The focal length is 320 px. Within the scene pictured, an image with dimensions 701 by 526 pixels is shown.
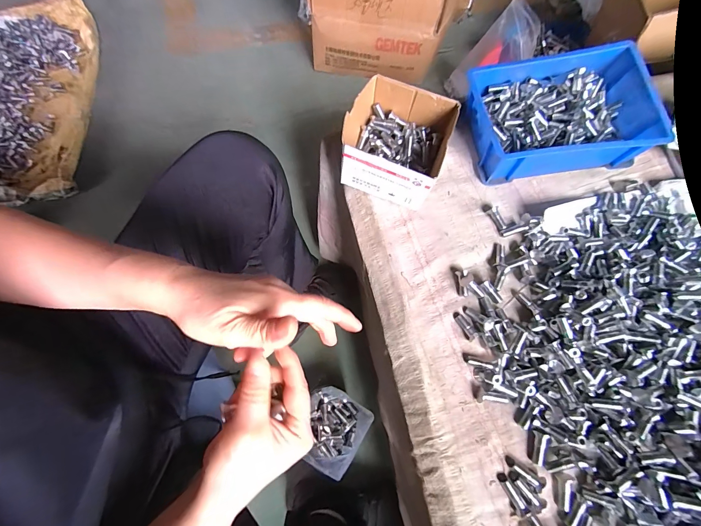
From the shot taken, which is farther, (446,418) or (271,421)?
(446,418)

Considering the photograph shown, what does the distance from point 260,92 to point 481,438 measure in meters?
1.038

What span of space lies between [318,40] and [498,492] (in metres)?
1.102

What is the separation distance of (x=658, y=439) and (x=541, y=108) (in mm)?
470

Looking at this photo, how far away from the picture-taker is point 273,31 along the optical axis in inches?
42.25

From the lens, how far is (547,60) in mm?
495

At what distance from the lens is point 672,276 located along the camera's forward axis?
0.440m

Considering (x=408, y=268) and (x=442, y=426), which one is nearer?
(x=442, y=426)

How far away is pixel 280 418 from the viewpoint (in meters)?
0.246

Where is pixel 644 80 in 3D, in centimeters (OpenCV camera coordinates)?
(44.0, -27.3, 48.0)

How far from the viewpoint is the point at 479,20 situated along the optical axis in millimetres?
1196

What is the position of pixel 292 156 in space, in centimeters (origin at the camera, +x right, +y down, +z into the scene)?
(-15.9, -29.5, 88.9)

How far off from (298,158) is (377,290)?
0.571 m

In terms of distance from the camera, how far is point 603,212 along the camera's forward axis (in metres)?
0.491

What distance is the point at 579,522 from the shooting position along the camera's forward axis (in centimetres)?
34.6

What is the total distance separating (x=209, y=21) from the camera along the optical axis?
1.159 metres

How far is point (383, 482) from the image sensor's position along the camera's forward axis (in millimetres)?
572

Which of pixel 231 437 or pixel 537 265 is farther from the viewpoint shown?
pixel 537 265

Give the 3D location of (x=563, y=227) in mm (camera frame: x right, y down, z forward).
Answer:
(318, -54, 479)

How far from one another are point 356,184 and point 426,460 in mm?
376

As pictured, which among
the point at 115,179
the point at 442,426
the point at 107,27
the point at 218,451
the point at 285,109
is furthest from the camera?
the point at 107,27

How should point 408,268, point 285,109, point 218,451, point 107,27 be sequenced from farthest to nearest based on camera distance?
point 107,27 → point 285,109 → point 408,268 → point 218,451

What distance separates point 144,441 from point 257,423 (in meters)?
0.189
